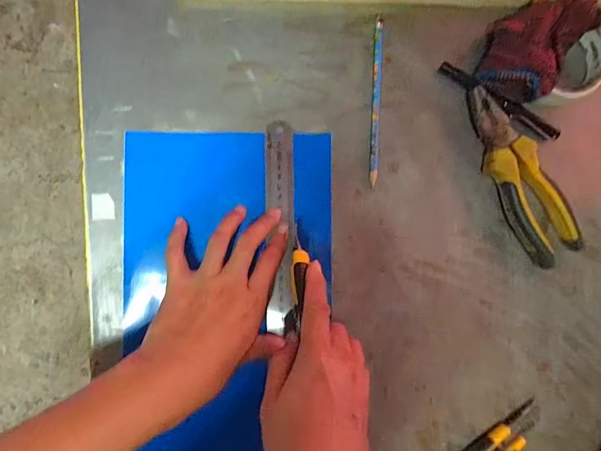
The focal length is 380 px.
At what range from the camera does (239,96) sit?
37.9 cm

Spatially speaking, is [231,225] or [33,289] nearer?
[231,225]

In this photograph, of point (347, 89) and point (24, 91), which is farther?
point (24, 91)

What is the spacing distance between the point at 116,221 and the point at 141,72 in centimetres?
14.6

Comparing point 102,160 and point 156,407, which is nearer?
point 156,407

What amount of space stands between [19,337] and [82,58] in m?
0.998

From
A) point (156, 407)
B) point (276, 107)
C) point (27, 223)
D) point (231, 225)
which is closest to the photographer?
point (156, 407)

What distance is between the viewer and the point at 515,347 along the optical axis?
404 mm

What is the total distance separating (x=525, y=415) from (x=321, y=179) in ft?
1.031

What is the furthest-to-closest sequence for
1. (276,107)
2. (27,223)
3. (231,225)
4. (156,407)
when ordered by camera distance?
(27,223)
(276,107)
(231,225)
(156,407)

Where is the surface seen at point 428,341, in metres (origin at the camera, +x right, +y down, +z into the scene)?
(0.132, 0.119, 0.395)

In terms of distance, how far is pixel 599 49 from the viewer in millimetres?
398

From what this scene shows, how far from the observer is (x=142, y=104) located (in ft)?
1.215

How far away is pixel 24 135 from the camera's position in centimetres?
106.0

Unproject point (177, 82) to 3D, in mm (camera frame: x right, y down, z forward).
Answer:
(-120, -139, 373)

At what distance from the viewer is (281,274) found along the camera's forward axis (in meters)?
0.379

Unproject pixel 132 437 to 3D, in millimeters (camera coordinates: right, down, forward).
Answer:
(-113, 142, 256)

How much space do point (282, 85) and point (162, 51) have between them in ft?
0.392

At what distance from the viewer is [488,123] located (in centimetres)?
38.2

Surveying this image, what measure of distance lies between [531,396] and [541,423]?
0.092ft

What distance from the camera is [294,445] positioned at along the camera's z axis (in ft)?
0.828

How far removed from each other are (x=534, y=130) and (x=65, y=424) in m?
0.470

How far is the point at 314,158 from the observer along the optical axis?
38.1 cm
